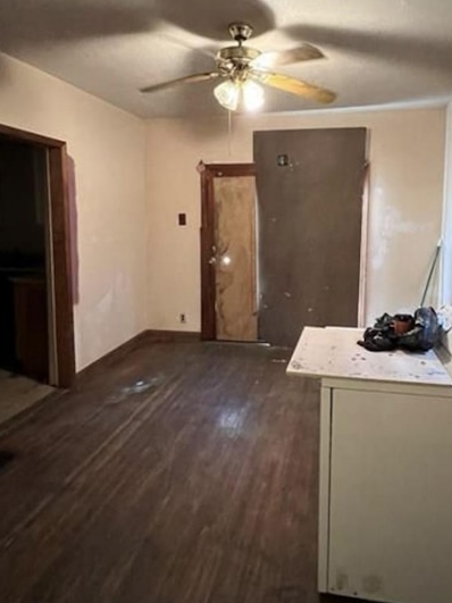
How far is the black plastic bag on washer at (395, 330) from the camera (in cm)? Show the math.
Edge pixels: (363, 331), (442, 331)
Real size: about 33.2 cm
Size in pixels = 442 - 363 = 79 px
Focal length: about 440 px
Depth = focal length * real size / size in pixels = 440 * 33.2 / 79 = 184.9 cm
